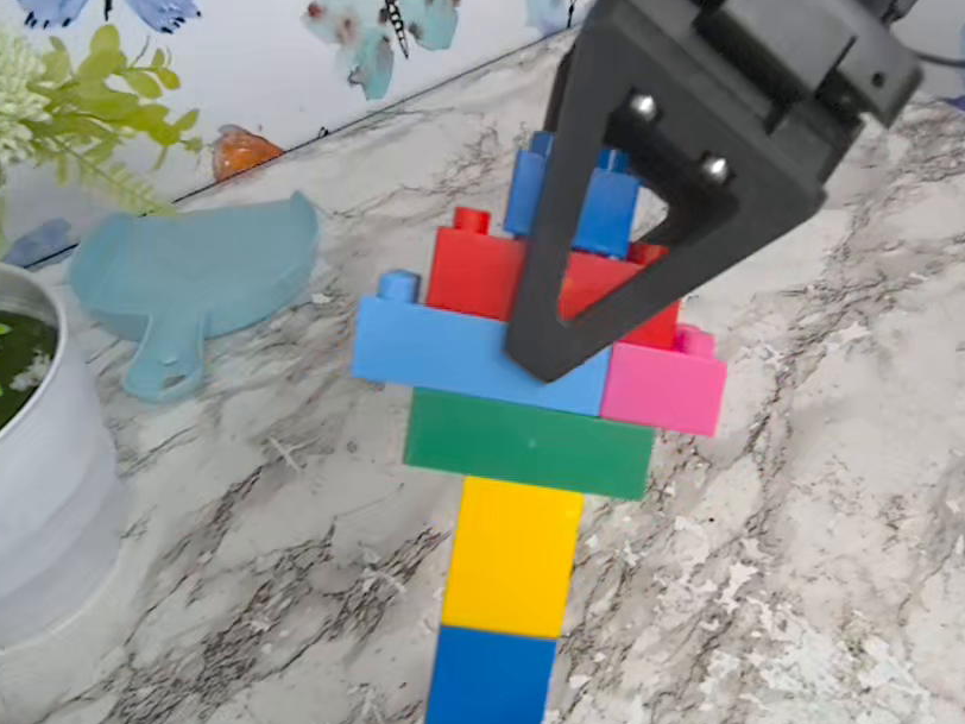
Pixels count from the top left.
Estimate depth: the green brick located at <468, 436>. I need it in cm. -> 19.4 cm.
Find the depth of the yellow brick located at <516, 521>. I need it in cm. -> 20.3 cm.
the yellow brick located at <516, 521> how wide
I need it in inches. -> 1.2 in.
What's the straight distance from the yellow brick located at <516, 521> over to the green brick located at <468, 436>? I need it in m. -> 0.026 m.
